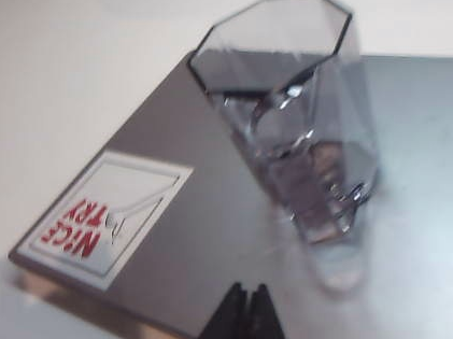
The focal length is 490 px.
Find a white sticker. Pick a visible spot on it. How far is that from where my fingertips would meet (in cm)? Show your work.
Where the fingertips would meet: pixel (250, 304), depth ≈ 9.6 cm
White sticker: pixel (90, 234), depth ≈ 31.6 cm
Forward = object depth - fingertip depth = 31.6 - 9.6 = 22.0 cm
Right of the fingertips ≈ -12.3 cm
Down from the fingertips ≈ 4.0 cm
Total distance = √(forward² + right² + down²) = √(22.0² + (-12.3)² + 4.0²) = 25.5 cm
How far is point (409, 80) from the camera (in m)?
0.332
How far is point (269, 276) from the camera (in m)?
0.253
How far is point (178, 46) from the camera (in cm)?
51.3
